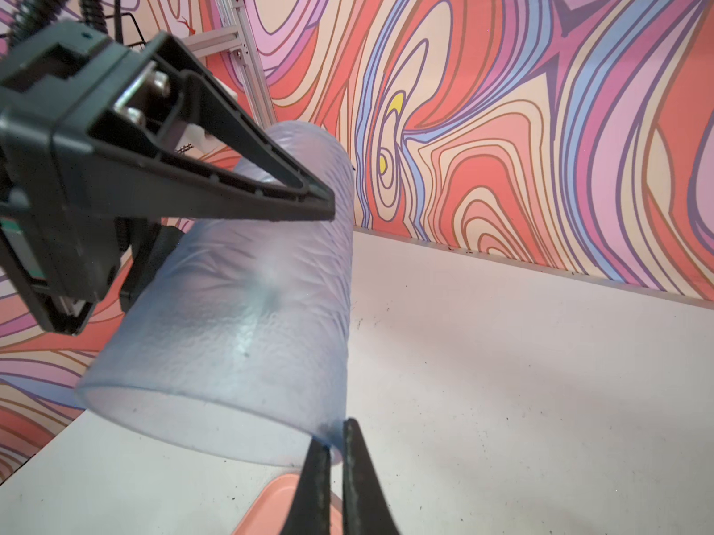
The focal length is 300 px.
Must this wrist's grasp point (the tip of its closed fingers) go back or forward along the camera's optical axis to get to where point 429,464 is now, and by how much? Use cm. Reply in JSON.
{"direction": "forward", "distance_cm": 22.6}

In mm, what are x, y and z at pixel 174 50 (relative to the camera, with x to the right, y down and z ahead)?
(-63, -70, 97)

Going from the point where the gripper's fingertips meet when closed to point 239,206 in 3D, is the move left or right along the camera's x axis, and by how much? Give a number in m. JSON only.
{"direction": "left", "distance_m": 0.028}

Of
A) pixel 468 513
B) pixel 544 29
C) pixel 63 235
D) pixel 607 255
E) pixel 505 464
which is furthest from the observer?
pixel 607 255

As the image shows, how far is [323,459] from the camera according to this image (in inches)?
2.97

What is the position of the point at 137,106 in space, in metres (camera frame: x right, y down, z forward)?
(-0.065, -0.045, 0.083)

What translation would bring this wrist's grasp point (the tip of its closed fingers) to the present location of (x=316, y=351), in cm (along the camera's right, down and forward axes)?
(-0.4, -2.5, 0.0)

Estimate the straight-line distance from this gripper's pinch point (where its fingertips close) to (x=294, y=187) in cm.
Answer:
8.5

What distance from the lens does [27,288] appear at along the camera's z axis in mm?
93

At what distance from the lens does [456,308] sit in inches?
18.34

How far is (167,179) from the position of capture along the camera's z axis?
0.074 meters

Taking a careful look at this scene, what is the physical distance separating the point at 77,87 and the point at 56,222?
3.3 cm

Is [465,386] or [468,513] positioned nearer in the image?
[468,513]

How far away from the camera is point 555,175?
1.473ft

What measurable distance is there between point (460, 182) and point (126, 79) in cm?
51.4

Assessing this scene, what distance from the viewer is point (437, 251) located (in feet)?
1.870

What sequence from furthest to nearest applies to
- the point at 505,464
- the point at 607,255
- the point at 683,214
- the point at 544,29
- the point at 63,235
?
the point at 607,255 → the point at 683,214 → the point at 544,29 → the point at 505,464 → the point at 63,235

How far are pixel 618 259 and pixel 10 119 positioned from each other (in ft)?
1.985

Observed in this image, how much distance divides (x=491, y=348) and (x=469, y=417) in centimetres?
9.5

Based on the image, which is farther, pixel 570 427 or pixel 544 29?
pixel 544 29

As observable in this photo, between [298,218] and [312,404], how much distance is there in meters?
0.059

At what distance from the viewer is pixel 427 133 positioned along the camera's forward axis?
0.510 meters

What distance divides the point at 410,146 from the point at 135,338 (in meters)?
0.532

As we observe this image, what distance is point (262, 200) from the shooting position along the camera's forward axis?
9.6 cm

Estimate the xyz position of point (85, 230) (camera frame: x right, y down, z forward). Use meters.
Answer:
(-0.080, -0.010, 0.082)

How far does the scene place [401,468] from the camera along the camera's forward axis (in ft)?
1.052

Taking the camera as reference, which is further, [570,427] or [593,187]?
[593,187]
